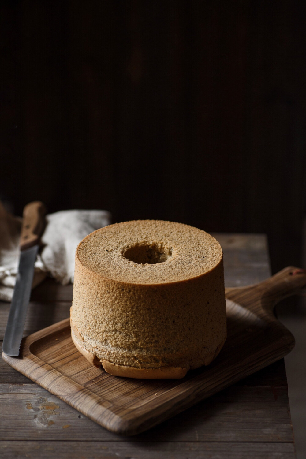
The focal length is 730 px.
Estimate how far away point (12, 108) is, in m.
1.379
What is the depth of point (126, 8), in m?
1.298
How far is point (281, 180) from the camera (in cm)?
141.4
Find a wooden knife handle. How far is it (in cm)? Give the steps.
Pixel: (32, 224)
Endpoints: (26, 248), (38, 201)
Size in pixels = √((38 - 26)² + (248 - 201)²) = 49 px
Physical size ≈ 6.9 cm
Distance from the camera = focal length × physical size / size in pixels = 730 × 6.9 / 49 = 102.8 cm
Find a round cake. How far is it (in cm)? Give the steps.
Pixel: (148, 298)
Endpoints: (139, 221), (158, 377)
Size in pixels = √((158 - 139)² + (377 - 221)²) = 157 px
Physical size ≈ 15.6 cm
Distance from the camera = focal length × physical size / size in pixels = 730 × 15.6 / 157 = 72.5 cm
